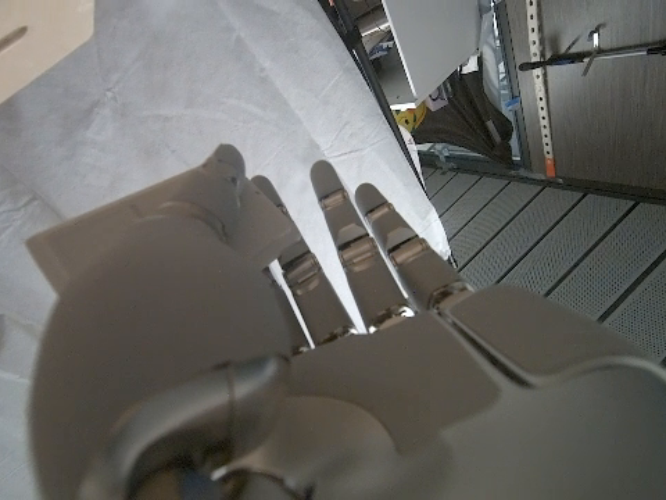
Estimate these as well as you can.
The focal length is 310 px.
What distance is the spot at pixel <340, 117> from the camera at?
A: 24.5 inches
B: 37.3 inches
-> A
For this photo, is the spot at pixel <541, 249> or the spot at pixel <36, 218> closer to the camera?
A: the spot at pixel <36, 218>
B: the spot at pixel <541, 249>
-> A
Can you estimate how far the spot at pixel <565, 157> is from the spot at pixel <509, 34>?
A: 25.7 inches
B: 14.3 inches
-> A
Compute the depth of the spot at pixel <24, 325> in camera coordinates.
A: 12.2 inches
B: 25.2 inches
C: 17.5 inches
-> C
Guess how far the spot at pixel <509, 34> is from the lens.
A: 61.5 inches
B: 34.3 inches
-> A
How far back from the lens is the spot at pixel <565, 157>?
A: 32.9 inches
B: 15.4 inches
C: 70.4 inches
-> C
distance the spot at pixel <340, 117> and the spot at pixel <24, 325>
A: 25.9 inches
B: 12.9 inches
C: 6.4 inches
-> A
